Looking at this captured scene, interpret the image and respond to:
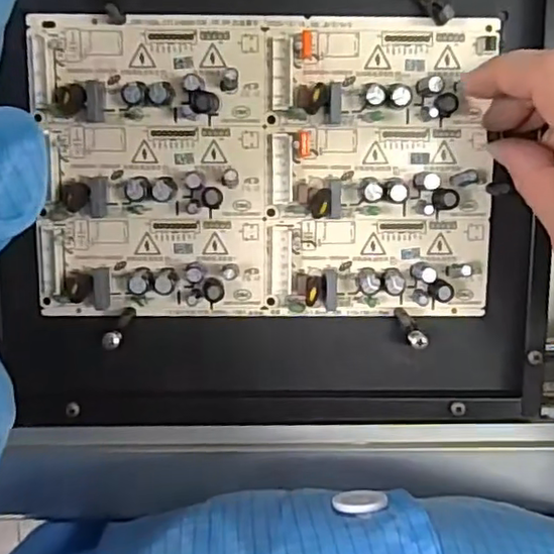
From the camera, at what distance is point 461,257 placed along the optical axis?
0.291 m

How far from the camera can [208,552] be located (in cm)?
21.6

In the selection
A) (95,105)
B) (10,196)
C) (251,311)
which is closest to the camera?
(10,196)

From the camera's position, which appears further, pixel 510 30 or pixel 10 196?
pixel 510 30

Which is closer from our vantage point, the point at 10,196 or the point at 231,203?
the point at 10,196

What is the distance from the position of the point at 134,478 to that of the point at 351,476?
0.109 metres

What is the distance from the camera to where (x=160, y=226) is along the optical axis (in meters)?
0.288

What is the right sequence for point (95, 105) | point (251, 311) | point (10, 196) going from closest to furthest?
point (10, 196), point (95, 105), point (251, 311)

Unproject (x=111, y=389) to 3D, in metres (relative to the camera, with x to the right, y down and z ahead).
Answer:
(-0.080, 0.054, 0.300)

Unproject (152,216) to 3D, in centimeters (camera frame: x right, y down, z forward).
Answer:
(-5.8, -2.8, 28.5)

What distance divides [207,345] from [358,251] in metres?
0.091

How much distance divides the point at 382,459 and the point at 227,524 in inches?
4.28

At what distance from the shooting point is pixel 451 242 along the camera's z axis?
0.290 metres

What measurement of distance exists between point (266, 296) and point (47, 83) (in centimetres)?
13.8

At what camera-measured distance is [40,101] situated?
0.271 meters

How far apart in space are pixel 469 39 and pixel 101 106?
0.169 metres

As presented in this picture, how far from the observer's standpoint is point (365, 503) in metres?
0.229

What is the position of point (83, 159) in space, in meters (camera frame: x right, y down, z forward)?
(-0.089, -0.054, 0.280)

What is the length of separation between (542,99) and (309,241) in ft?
0.389

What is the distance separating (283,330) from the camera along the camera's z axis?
31.3 cm

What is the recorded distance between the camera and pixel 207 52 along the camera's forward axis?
27.3cm

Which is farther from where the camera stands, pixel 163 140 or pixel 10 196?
pixel 163 140

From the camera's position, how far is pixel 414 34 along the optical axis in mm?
272
